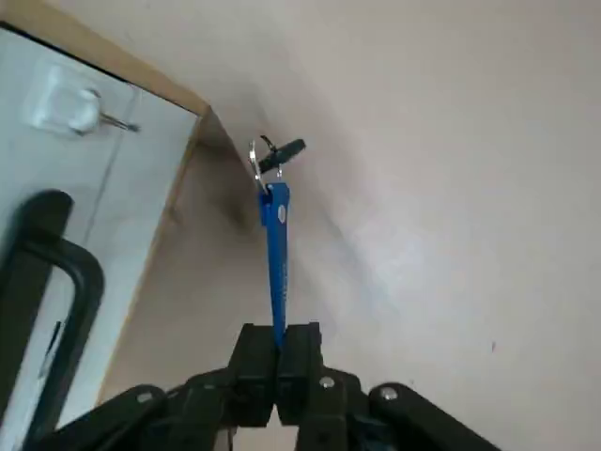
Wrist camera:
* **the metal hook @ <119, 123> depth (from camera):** 17 centimetres
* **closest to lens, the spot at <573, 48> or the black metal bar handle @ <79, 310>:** the black metal bar handle @ <79, 310>
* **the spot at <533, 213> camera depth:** 30 centimetres
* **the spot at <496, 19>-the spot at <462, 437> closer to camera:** the spot at <462, 437>
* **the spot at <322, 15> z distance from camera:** 28 centimetres
